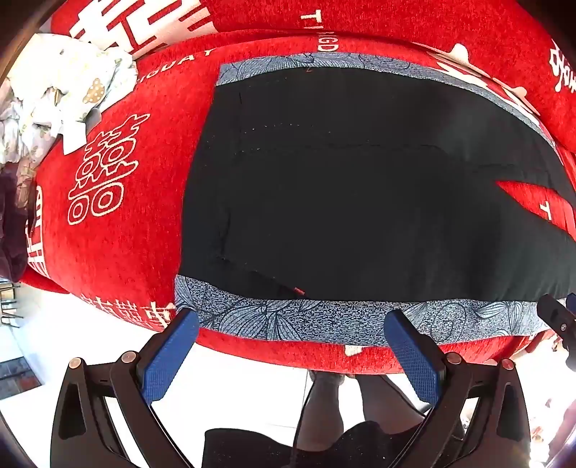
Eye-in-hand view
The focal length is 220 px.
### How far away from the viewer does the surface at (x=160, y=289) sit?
About 22.8cm

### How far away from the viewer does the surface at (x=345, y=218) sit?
About 18.6cm

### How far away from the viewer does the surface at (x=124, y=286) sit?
About 23.5cm

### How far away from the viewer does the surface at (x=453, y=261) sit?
About 16.1cm

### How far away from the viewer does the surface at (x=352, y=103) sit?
About 18.5cm

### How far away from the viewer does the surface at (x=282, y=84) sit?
About 20.4cm

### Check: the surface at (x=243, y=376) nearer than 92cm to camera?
Yep

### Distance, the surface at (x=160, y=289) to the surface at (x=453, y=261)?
About 30.9cm

